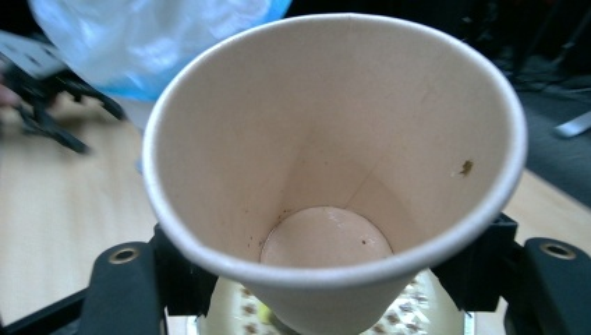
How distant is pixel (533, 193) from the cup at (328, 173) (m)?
0.348 m
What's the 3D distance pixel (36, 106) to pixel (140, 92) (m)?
0.257 m
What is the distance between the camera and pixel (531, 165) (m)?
1.261 m
